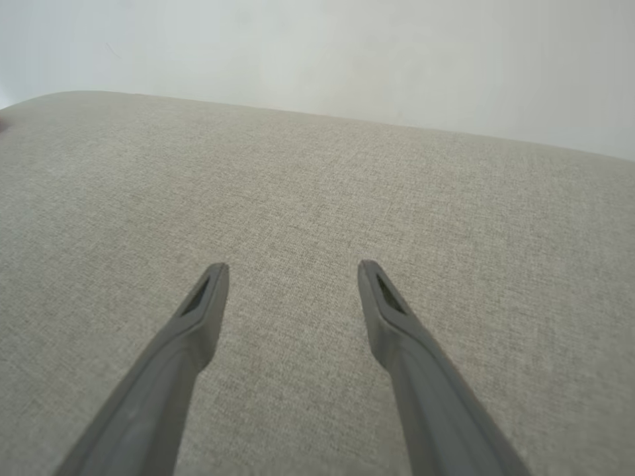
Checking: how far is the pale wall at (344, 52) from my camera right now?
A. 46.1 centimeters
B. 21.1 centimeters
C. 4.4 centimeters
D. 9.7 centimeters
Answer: A. 46.1 centimeters
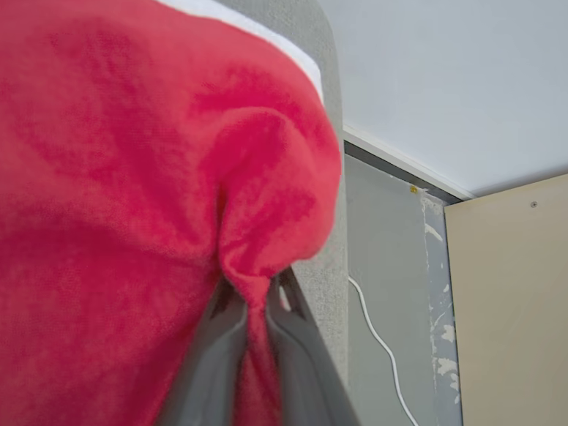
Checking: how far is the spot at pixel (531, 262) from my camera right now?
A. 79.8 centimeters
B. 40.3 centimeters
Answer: A. 79.8 centimeters
